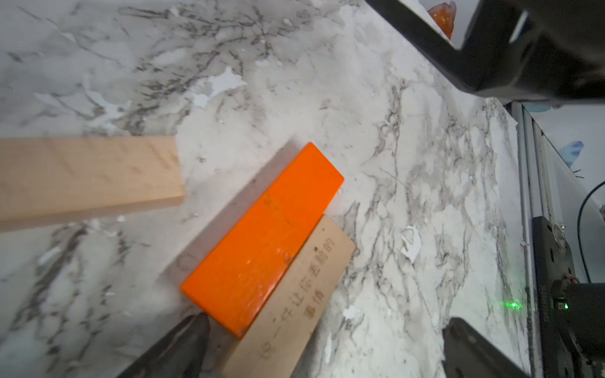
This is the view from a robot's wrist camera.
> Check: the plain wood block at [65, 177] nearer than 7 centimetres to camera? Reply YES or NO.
NO
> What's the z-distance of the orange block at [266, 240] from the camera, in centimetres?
11.4 centimetres
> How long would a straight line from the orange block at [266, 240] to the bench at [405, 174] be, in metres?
0.134 metres
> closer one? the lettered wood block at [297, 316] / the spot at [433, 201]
the lettered wood block at [297, 316]
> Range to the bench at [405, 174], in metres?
0.197 metres
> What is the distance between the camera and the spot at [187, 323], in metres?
0.090 metres
